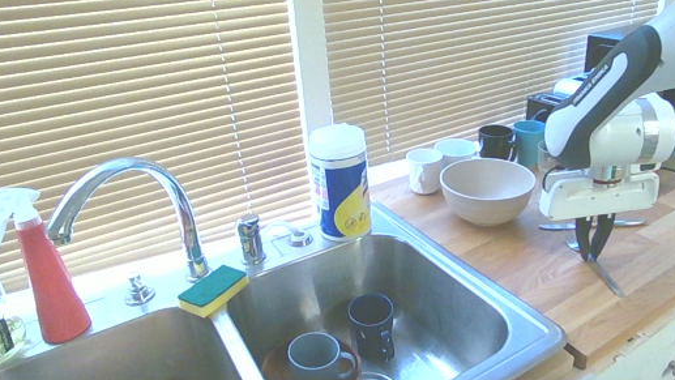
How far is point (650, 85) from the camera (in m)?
0.57
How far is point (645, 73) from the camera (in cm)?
56.0
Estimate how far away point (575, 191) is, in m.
0.84
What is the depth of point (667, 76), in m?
0.55
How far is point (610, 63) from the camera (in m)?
0.60
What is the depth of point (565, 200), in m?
0.85
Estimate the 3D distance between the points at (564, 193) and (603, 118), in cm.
23.2
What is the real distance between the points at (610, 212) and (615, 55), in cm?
36.5
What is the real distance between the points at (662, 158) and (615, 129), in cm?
8.6
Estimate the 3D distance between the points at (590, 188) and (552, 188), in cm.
6.8
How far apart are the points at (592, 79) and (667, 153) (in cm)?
17.2
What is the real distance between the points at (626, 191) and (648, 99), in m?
0.20
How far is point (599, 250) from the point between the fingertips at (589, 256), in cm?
2.4
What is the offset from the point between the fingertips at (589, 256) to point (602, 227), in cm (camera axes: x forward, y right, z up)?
-3.2, 0.9, 5.5
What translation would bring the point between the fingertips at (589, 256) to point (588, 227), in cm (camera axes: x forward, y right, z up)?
-3.9, -1.9, 5.6
